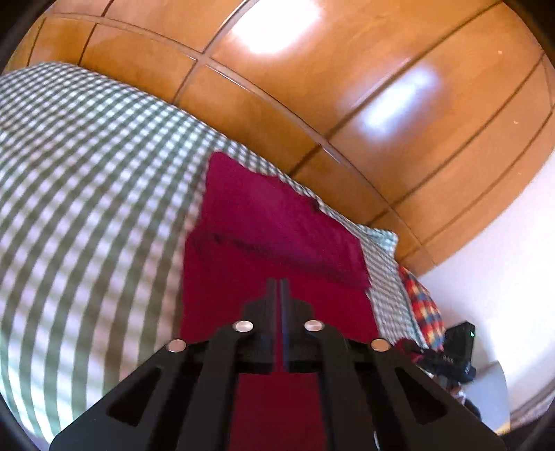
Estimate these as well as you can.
What's the length of the vector from the spot at <345, 201> to the spot at <116, 135>? I need it in centimeters. Roughly is fine. Don't use digits.

Seventy-two centimetres.

How far away does the spot at <280, 412> sit from the point where this was shot? I need it in centimeters. Roughly is fine. Don't use digits.

Seventeen centimetres.

Is the spot at <345, 201> nearer to the camera than the spot at <235, 236>, or the other way round?

The spot at <235, 236>.

How far would I have to move to get from the spot at <404, 297> to the spot at <280, 412> in a straight line? I need it in centimeters. Roughly is fine. Don't use digits.

Seventy-two centimetres.

How far is the spot at <404, 297> from where the picture was taken? I need it in centimeters. Roughly is fine. Don't use digits.

Sixty-nine centimetres.

